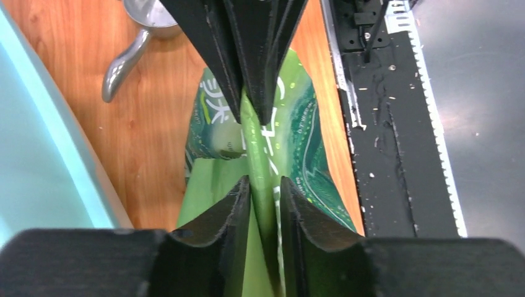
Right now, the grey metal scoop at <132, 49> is 24 cm from the gripper tips.
